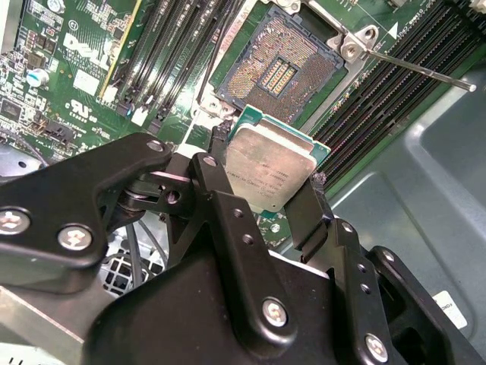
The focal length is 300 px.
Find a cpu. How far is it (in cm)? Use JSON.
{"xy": [267, 156], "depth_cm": 14.1}
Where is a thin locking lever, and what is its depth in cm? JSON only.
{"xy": [414, 68], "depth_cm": 13.2}
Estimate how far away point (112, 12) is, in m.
0.16
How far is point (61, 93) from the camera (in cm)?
18.7
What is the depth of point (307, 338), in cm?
6.9
